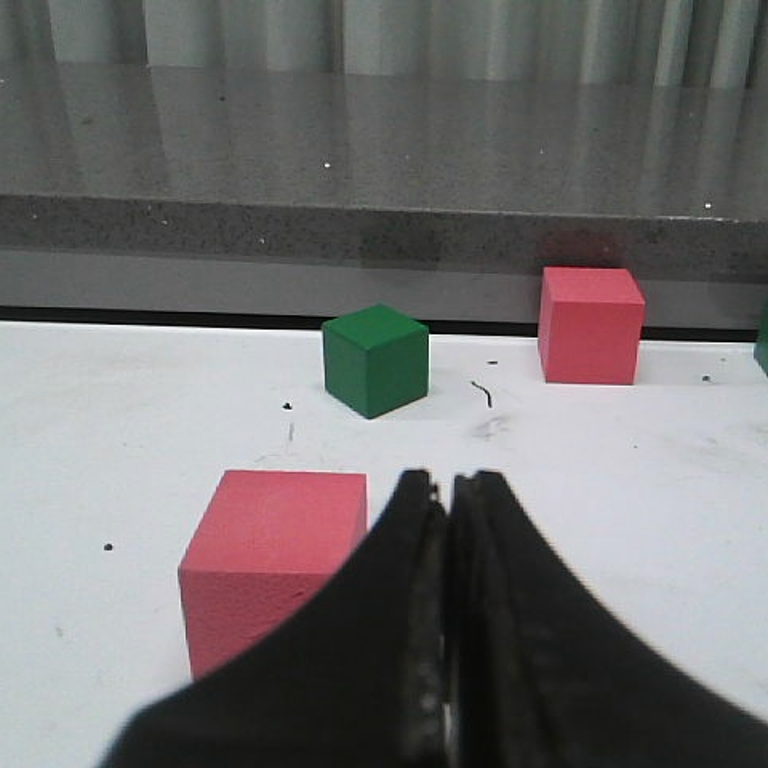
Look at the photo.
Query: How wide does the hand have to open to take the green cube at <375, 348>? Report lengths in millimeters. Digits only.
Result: 64
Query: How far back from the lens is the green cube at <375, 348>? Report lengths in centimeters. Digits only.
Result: 45.5
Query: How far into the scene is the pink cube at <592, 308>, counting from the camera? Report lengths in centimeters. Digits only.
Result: 49.4
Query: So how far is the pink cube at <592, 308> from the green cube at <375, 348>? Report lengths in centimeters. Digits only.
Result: 14.1
